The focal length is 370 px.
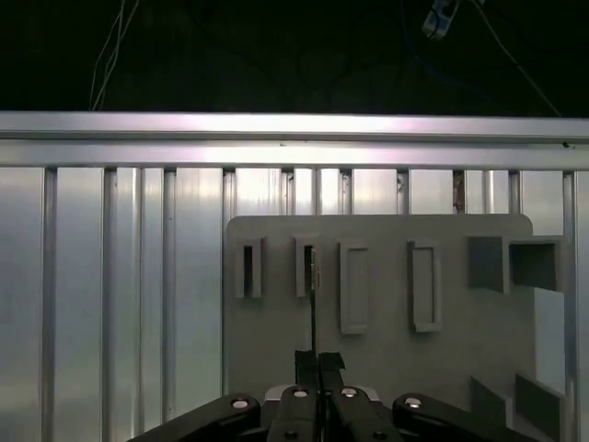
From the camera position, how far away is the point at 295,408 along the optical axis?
103 millimetres

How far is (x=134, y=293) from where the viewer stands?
9.59 inches

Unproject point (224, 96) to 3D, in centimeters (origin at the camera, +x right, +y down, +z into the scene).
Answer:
(-20.5, -38.8, 108.3)

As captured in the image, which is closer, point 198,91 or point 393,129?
point 393,129

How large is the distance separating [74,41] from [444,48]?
1.122 meters

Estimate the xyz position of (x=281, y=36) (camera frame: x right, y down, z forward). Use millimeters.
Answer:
(-36, -575, 1096)

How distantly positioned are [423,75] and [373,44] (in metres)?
0.182

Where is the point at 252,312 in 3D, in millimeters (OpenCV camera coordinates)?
(-26, 56, 239)

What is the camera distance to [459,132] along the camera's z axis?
25.4cm

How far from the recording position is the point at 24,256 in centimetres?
24.1

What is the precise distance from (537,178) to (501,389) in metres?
0.148

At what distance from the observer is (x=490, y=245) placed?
8.57 inches

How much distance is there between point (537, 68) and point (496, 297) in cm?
121.0

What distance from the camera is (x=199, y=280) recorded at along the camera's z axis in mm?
245

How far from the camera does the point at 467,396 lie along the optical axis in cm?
24.1

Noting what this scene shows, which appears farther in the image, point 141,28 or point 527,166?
point 141,28

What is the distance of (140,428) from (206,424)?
187 mm

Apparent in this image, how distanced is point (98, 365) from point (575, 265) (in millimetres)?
336

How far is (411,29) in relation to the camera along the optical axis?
1.110 meters

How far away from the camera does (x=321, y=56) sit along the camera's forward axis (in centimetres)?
109.8
